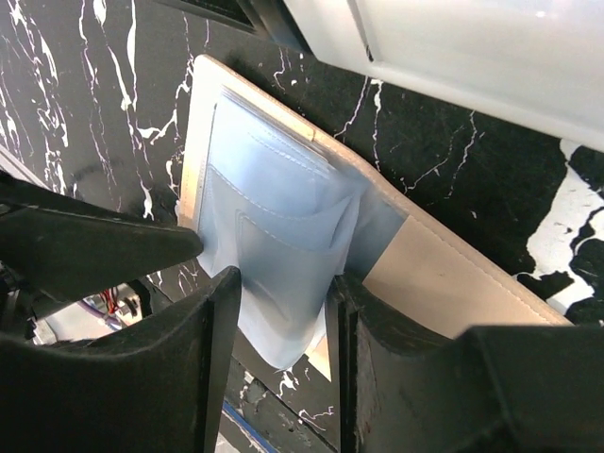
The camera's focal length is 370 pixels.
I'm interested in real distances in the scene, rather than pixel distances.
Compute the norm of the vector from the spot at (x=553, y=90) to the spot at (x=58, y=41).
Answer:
About 26.5 cm.
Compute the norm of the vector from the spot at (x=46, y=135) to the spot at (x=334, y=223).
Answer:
About 28.7 cm.
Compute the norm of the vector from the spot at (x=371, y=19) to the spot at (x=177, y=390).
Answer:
About 7.5 cm.
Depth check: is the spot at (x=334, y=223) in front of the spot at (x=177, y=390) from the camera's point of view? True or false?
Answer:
False.
